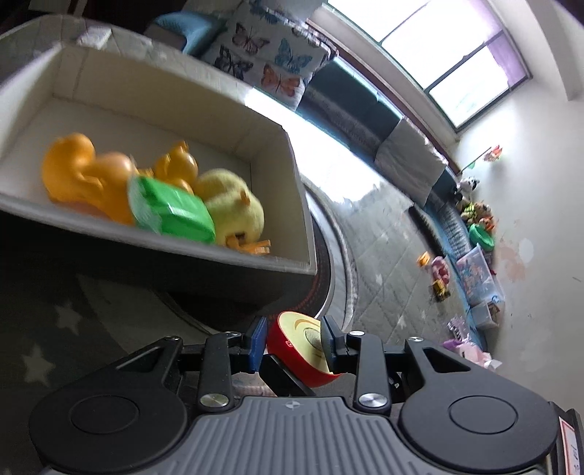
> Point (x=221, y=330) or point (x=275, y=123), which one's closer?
point (x=221, y=330)
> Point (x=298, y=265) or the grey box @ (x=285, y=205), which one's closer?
point (x=298, y=265)
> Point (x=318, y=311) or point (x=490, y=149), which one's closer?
point (x=318, y=311)
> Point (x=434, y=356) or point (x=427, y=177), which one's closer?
point (x=434, y=356)
